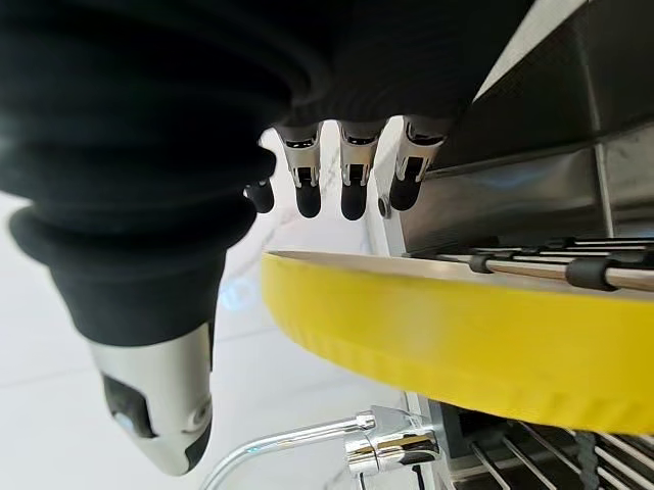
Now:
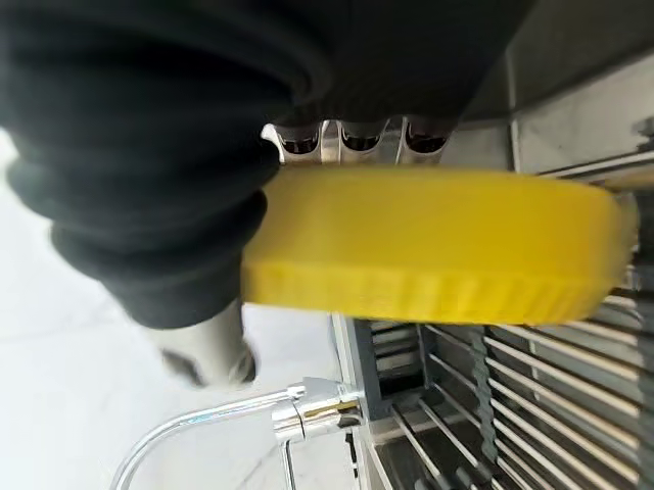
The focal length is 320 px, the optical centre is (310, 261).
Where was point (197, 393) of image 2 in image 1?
[264, 417]
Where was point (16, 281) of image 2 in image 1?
hidden
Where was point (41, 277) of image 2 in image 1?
hidden
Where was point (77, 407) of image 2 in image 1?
hidden
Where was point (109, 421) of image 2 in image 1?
hidden
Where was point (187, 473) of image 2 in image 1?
out of view
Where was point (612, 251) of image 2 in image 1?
out of view
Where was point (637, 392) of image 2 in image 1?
out of view
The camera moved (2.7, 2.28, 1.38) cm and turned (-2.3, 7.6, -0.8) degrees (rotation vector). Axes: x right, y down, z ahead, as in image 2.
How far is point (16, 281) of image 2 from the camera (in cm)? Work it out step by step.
In image 1: hidden, so can't triangulate
Estimated depth ≈ 40.2 cm
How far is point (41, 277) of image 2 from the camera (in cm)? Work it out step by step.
In image 1: hidden, so can't triangulate
Estimated depth ≈ 40.8 cm
